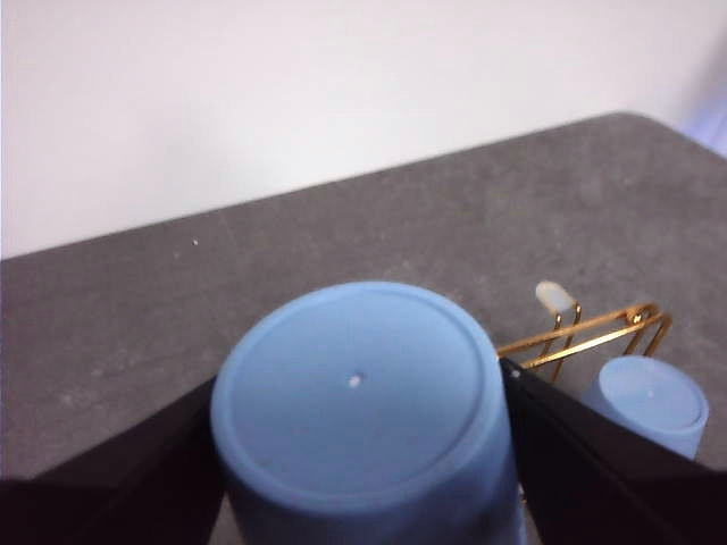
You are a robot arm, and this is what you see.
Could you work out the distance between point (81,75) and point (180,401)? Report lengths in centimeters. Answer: 50.7 centimeters.
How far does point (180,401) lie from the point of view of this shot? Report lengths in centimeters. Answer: 10.7 centimeters.
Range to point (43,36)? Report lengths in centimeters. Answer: 46.6 centimeters.
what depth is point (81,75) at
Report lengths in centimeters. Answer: 49.8 centimeters.
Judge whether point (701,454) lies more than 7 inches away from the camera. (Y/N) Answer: Y.
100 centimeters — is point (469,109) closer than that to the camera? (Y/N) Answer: Y.
